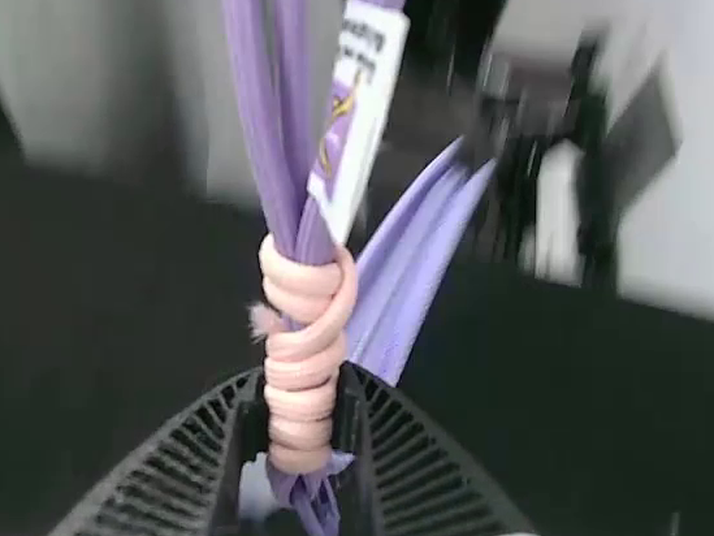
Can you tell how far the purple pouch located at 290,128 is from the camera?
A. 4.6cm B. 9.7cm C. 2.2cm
B.
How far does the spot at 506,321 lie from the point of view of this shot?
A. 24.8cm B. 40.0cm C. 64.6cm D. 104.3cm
B.
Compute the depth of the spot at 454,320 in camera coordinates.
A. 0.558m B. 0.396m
B.
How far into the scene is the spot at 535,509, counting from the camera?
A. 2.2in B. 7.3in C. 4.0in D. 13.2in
D.
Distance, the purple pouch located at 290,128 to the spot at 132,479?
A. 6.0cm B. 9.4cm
A.
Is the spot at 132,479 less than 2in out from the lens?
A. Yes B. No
B.
